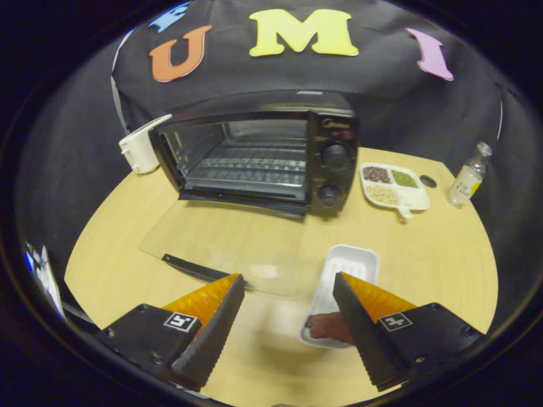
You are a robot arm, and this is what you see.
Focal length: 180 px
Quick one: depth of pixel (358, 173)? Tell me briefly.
Measured from the camera, pixel (358, 173) is 16.1 in away.
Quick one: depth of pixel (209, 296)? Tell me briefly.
Measured from the camera, pixel (209, 296) is 4.1 in away.
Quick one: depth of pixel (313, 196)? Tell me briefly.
Measured from the camera, pixel (313, 196) is 11.5 in away.
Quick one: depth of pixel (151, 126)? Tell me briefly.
Measured from the camera, pixel (151, 126) is 18.0 in away.
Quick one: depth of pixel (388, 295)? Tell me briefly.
Measured from the camera, pixel (388, 295) is 3.4 in away.
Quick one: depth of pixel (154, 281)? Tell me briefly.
Measured from the camera, pixel (154, 281) is 9.6 in away.
